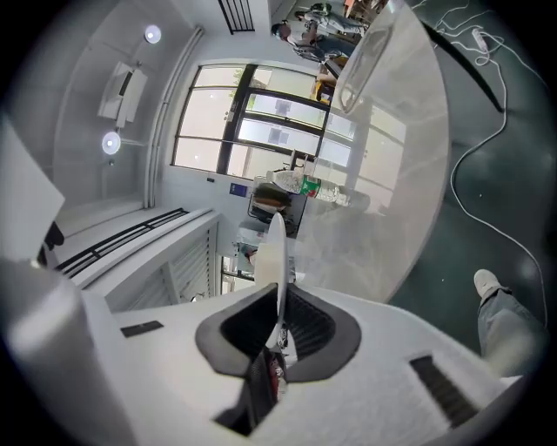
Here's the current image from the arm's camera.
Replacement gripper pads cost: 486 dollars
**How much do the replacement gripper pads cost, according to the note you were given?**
The replacement gripper pads cost 486 dollars.

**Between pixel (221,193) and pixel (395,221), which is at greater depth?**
pixel (221,193)

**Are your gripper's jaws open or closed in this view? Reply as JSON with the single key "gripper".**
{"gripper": "closed"}

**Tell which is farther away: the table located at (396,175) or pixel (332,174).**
pixel (332,174)

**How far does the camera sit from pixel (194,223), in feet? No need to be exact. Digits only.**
9

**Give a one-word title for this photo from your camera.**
Workspace

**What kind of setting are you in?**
I am indoors, in a bright room with large windows and a glossy pale table.

